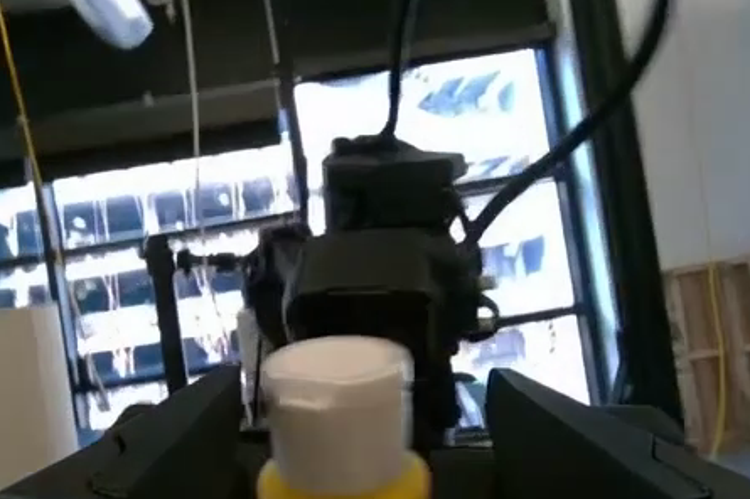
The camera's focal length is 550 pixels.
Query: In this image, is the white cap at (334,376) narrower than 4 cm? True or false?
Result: True
